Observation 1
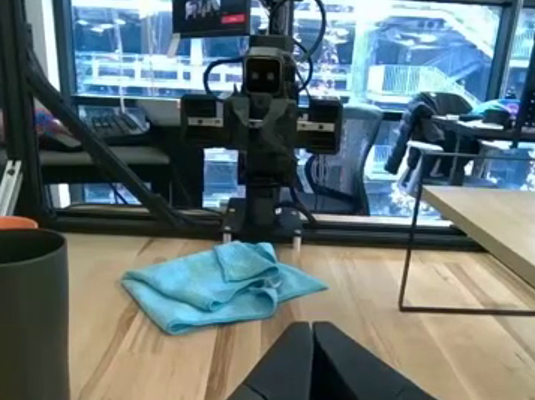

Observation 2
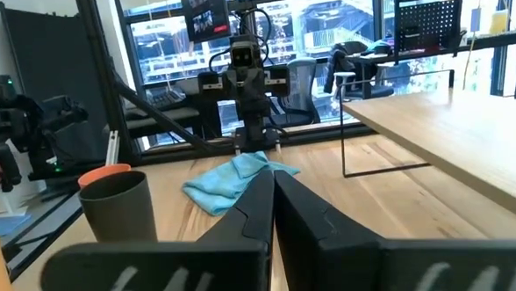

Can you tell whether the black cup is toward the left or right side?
Left.
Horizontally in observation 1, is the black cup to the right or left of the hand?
Left.
